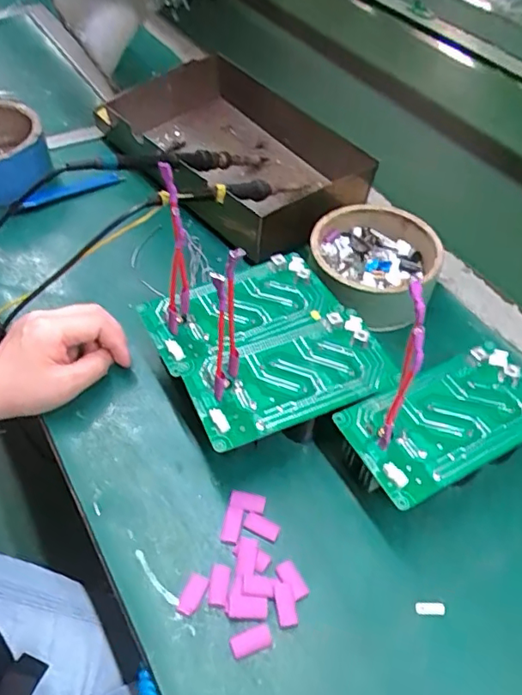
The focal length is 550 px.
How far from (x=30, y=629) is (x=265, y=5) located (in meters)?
0.972

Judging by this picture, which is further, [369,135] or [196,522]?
[369,135]

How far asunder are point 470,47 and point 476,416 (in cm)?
90.7

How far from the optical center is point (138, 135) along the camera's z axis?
61.0cm

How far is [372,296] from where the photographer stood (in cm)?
48.9

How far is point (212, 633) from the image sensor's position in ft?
1.128

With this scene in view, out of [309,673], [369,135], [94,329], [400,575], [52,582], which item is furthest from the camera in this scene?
[369,135]

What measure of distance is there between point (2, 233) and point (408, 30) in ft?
3.019

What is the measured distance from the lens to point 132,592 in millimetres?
356

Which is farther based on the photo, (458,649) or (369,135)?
(369,135)

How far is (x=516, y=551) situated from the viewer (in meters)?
0.387

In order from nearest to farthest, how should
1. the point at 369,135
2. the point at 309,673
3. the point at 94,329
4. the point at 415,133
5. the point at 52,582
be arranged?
the point at 309,673
the point at 94,329
the point at 52,582
the point at 415,133
the point at 369,135

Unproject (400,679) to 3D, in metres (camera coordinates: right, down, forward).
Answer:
(0.085, 0.203, 0.334)

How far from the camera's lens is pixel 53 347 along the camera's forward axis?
0.421 meters

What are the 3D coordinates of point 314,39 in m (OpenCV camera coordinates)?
(0.087, -0.500, 0.888)

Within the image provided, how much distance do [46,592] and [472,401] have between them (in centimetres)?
42.9

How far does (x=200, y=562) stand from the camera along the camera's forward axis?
37.2cm

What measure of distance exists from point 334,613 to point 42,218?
0.482m

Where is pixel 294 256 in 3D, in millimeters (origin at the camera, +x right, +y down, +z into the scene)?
(30, -80, 482)

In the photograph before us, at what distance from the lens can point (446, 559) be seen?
1.255ft

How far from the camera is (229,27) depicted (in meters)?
1.070

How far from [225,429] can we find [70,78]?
659mm

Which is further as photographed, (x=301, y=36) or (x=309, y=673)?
(x=301, y=36)
